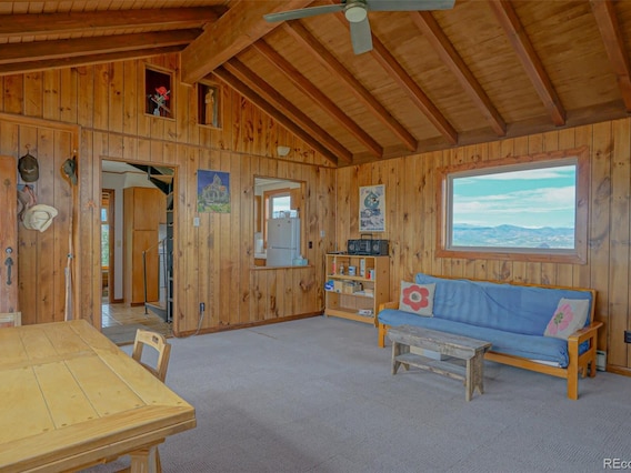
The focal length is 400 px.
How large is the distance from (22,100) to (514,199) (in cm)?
537

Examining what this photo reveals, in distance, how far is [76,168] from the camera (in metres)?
4.33

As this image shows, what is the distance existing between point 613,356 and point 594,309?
0.47 meters

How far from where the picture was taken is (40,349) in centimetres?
192

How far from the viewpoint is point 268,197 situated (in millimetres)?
8676

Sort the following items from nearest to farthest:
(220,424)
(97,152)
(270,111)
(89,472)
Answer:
(89,472), (220,424), (97,152), (270,111)

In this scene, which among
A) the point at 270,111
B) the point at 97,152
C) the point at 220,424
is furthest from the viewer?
the point at 270,111

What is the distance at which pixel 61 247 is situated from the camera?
4.39m

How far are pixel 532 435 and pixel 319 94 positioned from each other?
418 centimetres

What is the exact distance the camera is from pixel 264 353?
434cm

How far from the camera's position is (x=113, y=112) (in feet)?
14.8

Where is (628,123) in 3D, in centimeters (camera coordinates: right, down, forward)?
(297, -107, 375)

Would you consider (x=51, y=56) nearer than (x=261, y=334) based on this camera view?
Yes

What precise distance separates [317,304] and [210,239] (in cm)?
214

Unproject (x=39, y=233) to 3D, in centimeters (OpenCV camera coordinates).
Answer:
(-292, -3, 425)

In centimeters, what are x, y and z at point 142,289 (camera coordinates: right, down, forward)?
(-311, 95, 721)

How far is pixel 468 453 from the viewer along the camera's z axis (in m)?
2.35

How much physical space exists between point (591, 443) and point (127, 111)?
521cm

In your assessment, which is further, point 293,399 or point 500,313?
point 500,313

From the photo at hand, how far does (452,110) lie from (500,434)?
3503 mm

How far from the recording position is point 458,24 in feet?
11.5

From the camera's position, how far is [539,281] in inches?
170

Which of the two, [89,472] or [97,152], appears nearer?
[89,472]
